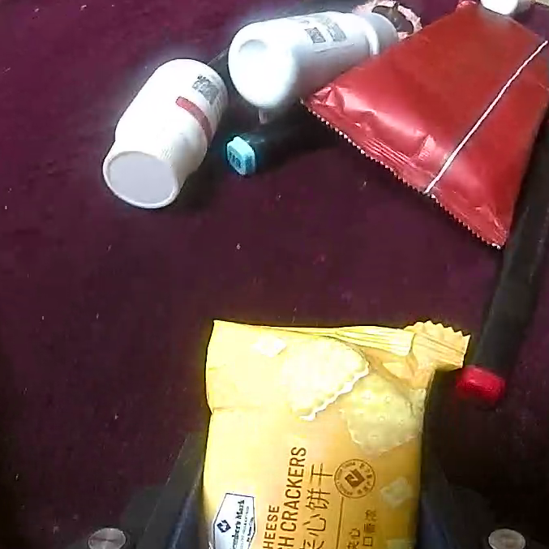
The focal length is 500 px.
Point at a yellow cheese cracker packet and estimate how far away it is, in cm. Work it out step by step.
Position in the image: (310, 479)
Edges: (205, 462), (419, 478)
Apparent span = √((419 - 205)² + (478 - 462)²) = 215 px
Actual span ≈ 4.5 cm
Depth = focal length × actual span / apparent span = 500 × 4.5 / 215 = 10.5 cm
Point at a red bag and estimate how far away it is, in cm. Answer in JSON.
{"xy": [451, 106], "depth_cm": 15.5}
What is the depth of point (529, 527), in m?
0.117
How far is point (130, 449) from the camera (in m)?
0.126
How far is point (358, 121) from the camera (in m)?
0.156
